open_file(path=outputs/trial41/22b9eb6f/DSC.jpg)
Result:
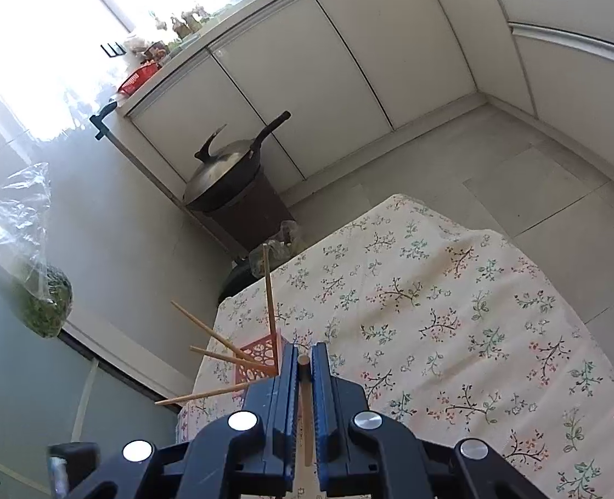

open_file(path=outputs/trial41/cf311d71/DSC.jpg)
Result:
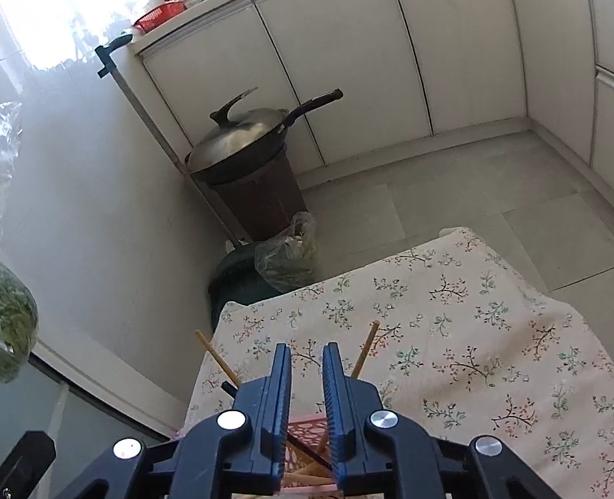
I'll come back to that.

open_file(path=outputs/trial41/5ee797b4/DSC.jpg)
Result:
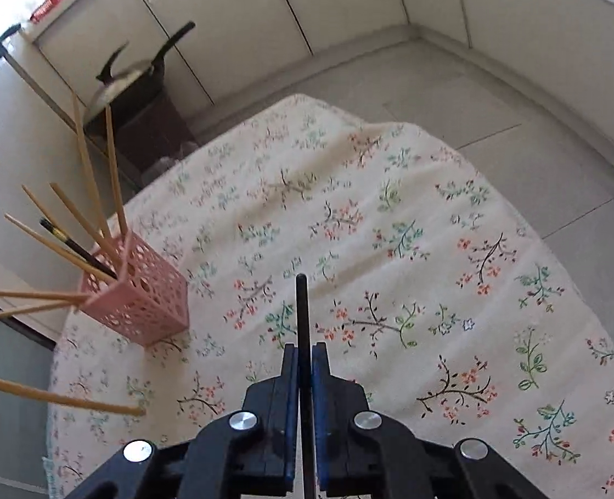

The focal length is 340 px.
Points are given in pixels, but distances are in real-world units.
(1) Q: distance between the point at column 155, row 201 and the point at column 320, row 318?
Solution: 360 mm
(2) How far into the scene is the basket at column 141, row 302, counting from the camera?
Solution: 289 mm
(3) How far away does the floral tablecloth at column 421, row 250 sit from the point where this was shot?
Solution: 280 mm
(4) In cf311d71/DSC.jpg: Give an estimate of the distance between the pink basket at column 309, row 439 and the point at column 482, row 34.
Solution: 1193 mm
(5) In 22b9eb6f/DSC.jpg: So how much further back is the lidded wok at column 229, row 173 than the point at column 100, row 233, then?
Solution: 209 mm
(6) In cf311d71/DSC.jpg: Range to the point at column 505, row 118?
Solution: 1049 mm
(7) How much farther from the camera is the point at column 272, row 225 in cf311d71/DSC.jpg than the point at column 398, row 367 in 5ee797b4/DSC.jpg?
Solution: 788 mm
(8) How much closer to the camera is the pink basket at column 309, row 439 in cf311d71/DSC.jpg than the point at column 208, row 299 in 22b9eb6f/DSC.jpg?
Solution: 782 mm
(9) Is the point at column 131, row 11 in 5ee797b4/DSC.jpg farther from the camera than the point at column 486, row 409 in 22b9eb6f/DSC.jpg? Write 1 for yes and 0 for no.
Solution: 1
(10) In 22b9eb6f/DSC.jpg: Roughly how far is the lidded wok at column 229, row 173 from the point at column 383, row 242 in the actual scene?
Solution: 590 mm
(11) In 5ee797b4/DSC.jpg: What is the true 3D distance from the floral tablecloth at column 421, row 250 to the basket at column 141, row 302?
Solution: 259 mm
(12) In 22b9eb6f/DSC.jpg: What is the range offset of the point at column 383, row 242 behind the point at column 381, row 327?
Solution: 111 mm
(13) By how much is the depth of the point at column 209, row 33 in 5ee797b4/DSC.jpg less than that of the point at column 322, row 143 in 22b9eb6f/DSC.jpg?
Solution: 320 mm
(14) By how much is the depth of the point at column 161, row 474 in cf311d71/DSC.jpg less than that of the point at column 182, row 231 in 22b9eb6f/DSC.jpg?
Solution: 1075 mm
